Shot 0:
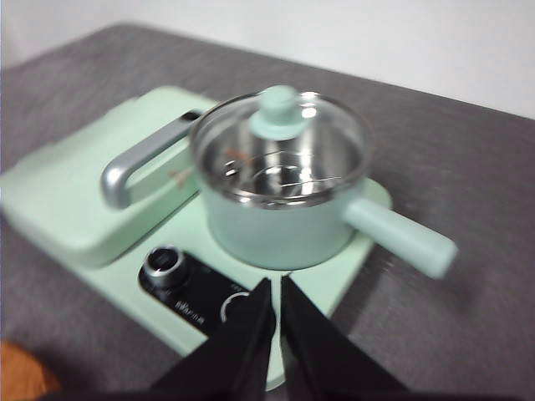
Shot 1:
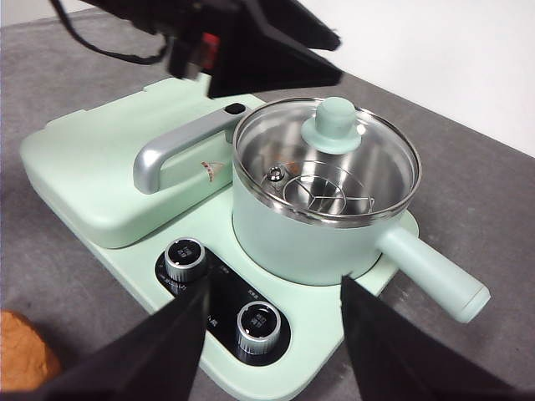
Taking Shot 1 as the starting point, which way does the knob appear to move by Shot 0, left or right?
Left.
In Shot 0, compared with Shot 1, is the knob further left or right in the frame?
Left.
